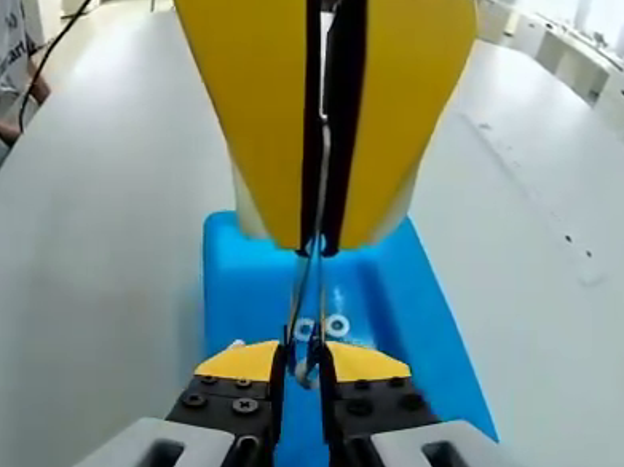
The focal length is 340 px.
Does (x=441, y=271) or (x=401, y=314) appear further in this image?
(x=441, y=271)

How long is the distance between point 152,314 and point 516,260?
29.0 cm

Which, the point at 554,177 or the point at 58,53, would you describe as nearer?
the point at 554,177

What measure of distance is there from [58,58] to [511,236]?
10.182 ft

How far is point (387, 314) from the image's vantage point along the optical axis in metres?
0.211

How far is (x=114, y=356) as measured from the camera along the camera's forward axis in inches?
6.63

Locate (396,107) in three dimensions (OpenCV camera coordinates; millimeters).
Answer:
(14, -20, 50)

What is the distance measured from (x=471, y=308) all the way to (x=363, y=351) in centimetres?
16.2

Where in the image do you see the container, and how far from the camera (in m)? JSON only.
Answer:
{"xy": [248, 279], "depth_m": 0.215}

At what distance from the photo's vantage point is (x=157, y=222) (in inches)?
9.28

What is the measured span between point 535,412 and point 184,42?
64.7cm

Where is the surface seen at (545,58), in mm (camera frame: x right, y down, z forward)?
(2085, -1466, 2149)

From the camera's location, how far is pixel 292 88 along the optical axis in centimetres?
4.6

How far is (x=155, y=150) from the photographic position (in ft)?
0.937

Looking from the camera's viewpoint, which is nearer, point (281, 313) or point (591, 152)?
point (281, 313)

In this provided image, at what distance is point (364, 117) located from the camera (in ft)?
0.163

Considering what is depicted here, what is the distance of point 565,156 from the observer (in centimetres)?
40.6

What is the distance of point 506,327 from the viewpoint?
218 mm
